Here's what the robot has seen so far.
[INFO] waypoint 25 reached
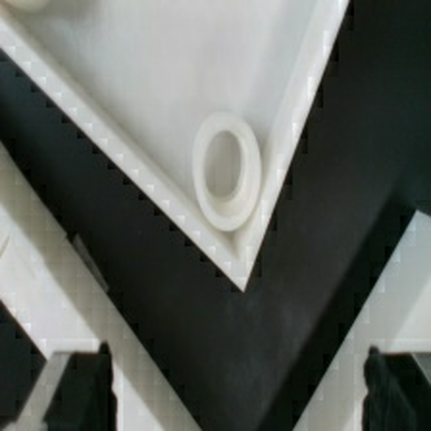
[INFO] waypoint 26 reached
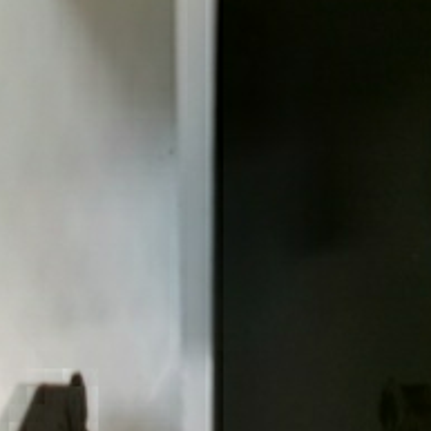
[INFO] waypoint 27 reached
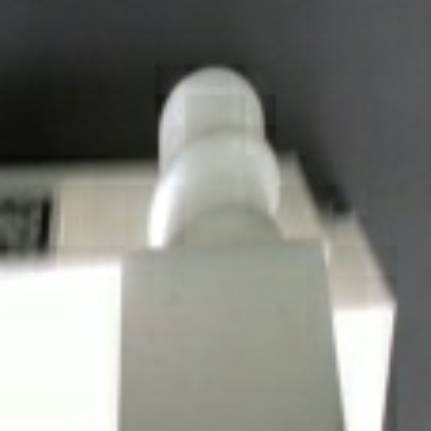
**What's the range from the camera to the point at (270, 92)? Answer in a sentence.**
That's 17.5 cm.

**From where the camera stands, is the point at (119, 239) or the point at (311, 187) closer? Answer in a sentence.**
That's the point at (119, 239).

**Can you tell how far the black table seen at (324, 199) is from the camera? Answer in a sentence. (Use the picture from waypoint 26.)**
The camera is 10.0 cm from the black table seen at (324, 199).

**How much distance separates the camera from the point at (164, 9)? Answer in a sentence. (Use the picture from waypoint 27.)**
Its depth is about 16.3 cm.

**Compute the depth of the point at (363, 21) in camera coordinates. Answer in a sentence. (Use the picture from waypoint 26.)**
It's 9.2 cm away.

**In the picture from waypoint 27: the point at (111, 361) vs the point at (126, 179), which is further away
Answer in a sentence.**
The point at (111, 361) is the farther one.

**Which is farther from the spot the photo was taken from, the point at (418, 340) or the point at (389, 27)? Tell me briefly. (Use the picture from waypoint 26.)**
Looks like the point at (418, 340).

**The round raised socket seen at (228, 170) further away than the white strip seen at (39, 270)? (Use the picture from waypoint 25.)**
yep

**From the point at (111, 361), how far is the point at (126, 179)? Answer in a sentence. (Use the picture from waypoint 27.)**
I'd say 4.2 cm.

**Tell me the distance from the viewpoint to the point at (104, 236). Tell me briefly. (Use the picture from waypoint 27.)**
Around 15.0 cm.

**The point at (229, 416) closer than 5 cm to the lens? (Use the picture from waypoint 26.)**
nope

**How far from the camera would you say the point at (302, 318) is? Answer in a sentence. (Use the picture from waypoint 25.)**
The point at (302, 318) sits about 19.1 cm away.

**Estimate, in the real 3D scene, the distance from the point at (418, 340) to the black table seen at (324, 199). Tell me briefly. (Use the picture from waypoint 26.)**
Around 4.4 cm, point to point.

